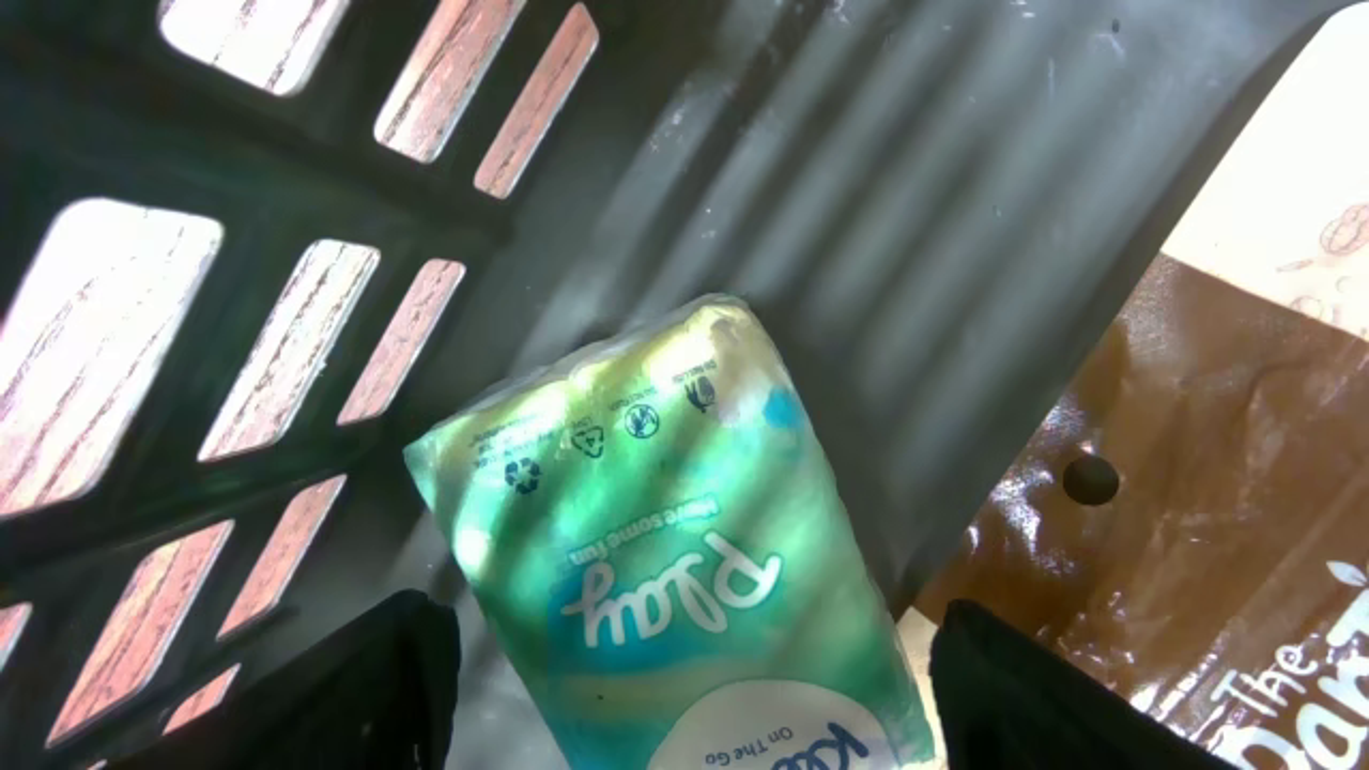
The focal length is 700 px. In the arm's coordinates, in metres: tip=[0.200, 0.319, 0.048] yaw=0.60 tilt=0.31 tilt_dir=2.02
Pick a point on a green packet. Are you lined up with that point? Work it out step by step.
Green packet: pixel (629, 490)
Spot straight below the gripper: (680, 632)
Error right in the picture ≈ -0.008 m
Error up in the picture ≈ 0.021 m
Picture right, in the arm's axes = (cos(yaw), sin(yaw)) = (cos(0.60), sin(0.60)) = (0.825, 0.565)
Picture up, in the arm's axes = (-sin(yaw), cos(yaw)) = (-0.565, 0.825)
Move = error right × picture right + error up × picture up = -0.008 × (0.825, 0.565) + 0.021 × (-0.565, 0.825) = (-0.018, 0.013) m
New position = tip + move = (0.200, 0.319) + (-0.018, 0.013) = (0.182, 0.332) m
Length of the move = √((-0.018)² + 0.013²) = 0.022 m
Lined up (within 0.02 m)? 0.022 ≥ 0.02, so no
